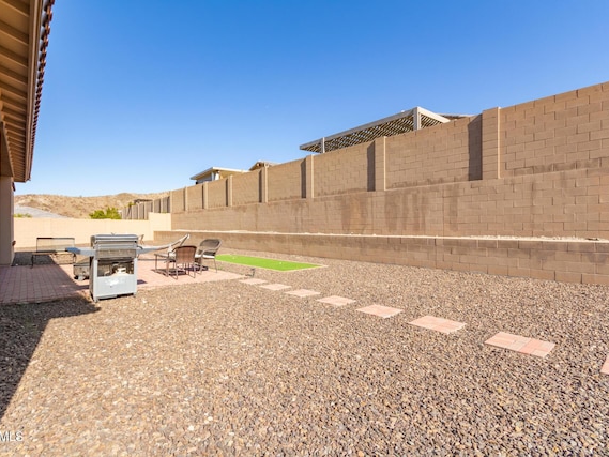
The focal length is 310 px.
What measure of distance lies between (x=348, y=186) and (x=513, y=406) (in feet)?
34.6

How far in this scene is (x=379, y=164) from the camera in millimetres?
11371

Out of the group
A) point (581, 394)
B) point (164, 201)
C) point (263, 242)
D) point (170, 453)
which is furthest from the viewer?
point (164, 201)

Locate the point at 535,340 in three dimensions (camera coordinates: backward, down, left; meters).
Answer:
(-3.87, 1.34, -2.76)

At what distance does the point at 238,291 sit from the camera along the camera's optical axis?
6.48 m

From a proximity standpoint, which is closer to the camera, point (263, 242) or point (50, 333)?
point (50, 333)

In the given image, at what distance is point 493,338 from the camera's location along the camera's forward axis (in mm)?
3932

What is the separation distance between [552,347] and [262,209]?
1424 cm

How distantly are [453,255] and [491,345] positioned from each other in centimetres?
528

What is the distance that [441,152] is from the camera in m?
9.84

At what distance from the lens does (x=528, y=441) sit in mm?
2082

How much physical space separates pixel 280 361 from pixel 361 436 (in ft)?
4.20

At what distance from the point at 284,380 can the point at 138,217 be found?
4202cm

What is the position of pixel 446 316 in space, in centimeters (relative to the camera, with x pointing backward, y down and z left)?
(-487, 134, -216)

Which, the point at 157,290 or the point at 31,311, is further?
the point at 157,290

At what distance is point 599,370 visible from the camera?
10.2 feet

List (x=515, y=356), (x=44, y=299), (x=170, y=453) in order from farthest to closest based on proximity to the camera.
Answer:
1. (x=44, y=299)
2. (x=515, y=356)
3. (x=170, y=453)

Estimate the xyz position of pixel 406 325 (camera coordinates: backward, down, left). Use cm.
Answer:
(-439, 135, -140)

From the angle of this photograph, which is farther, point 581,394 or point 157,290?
point 157,290

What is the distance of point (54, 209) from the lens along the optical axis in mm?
62303

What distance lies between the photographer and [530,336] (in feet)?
13.2

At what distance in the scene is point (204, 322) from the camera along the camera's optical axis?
4.42m

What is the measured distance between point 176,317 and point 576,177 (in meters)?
8.84
